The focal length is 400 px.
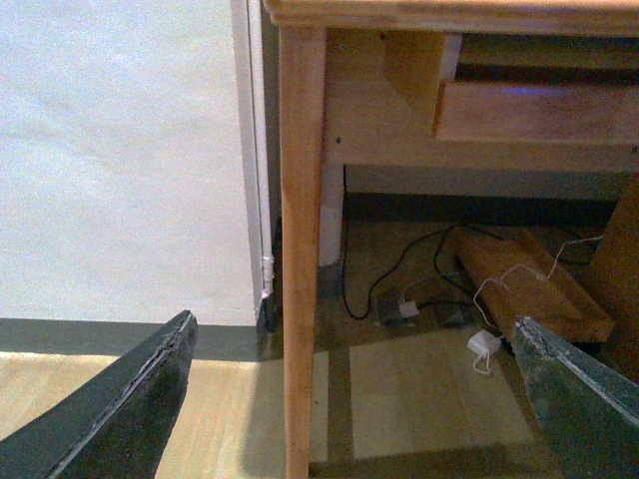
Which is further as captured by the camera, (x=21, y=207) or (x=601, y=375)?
(x=21, y=207)

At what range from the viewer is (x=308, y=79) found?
320 mm

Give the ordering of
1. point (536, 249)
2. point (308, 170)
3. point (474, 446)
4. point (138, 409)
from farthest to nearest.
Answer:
point (536, 249), point (474, 446), point (308, 170), point (138, 409)

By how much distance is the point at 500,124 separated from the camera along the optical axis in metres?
0.318

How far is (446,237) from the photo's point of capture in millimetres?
1507

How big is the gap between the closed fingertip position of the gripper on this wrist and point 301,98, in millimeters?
271

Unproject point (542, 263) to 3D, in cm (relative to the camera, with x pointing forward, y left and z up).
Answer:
(120.6, -68.1, -5.7)

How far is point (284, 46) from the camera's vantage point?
1.006 ft

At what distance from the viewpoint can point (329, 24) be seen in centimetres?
27.2

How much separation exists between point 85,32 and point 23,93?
0.146 m

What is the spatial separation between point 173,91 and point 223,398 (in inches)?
25.23

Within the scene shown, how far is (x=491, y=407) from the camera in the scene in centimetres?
88.1

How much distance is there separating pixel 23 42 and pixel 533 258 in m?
1.325

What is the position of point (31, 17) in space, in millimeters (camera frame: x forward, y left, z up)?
(559, 407, 322)

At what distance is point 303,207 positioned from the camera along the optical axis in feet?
1.293

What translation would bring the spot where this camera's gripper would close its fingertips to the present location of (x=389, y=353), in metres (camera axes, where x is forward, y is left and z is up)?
(0.910, -0.171, -0.254)

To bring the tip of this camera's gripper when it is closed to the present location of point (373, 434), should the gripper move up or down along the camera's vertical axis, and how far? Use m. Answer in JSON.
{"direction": "down", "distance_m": 0.370}

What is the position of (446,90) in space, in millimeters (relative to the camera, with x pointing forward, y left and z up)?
(307, -99, 120)

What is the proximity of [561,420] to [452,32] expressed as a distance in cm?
28.3

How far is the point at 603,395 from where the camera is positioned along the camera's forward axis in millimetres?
74

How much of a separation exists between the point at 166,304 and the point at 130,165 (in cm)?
31.0

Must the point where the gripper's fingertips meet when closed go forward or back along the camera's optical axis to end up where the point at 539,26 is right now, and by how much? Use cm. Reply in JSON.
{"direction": "forward", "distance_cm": 16.0}

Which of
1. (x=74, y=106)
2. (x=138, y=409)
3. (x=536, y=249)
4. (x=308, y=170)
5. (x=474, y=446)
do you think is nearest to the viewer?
(x=138, y=409)

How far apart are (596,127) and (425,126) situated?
13.6 centimetres

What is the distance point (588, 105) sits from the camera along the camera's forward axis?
31.4 cm

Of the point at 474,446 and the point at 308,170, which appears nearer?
the point at 308,170

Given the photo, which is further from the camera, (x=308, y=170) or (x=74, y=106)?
(x=74, y=106)
